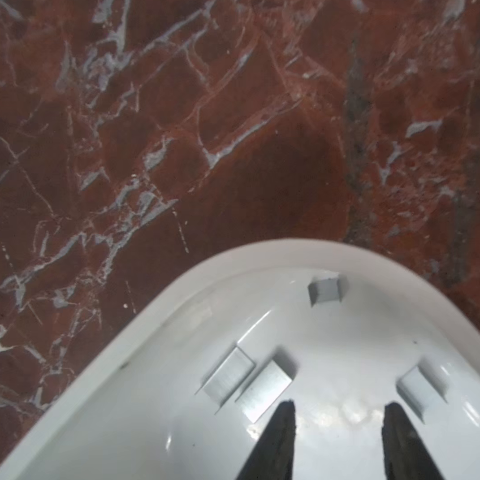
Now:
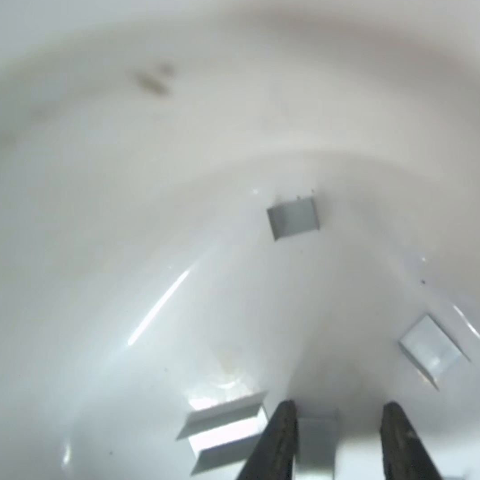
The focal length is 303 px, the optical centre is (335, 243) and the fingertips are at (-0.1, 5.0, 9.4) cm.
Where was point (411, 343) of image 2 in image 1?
[407, 382]
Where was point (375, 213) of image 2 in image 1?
[381, 292]
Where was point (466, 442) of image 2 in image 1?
[448, 466]
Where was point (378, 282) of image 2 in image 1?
[383, 338]
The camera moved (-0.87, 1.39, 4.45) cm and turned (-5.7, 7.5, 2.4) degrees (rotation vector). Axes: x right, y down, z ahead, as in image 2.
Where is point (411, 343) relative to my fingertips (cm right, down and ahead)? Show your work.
In image 1: (407, 382)
Lens distortion: small
Without the rotation = (407, 382) rotated by (5.7, -7.5, -2.4) degrees = (369, 342)
Shift in x = 369 - 411 = -42 px
Pixels from centre = 369 - 335 = 34 px
Depth = (focal length * move right - pixels from centre * move ahead) / shift = (303 * (-0.87) - 34 * 4.45) / (-42) = (-263.61 - 151.3) / (-42) = -414.91 / (-42) = 9.9 cm
Right of the camera ≈ 2.5 cm
Down from the camera ≈ 3.1 cm
Offset = (right, down, depth) - fingertips = (2.5, 3.1, 9.9) - (-0.1, 5.0, 9.4) = (2.6, -1.9, 0.5) cm
Between the fingers? maybe
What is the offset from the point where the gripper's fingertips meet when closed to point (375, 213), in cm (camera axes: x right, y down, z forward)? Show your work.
In image 1: (381, 292)
Lens distortion: small, but non-square pixels can throw off triangulation
Estimated depth ≈ 8.9 cm
Right of the camera = (x - centre x) * depth / focal length = (375 - 335) * 8.9 / 303 = 1.2 cm
Down from the camera = (y - centre y) * depth / focal length = (213 - 243) * 8.9 / 303 = -0.9 cm
Offset = (right, down, depth) - fingertips = (1.2, -0.9, 8.9) - (-0.1, 5.0, 9.4) = (1.3, -5.9, -0.5) cm
Between the fingers? no
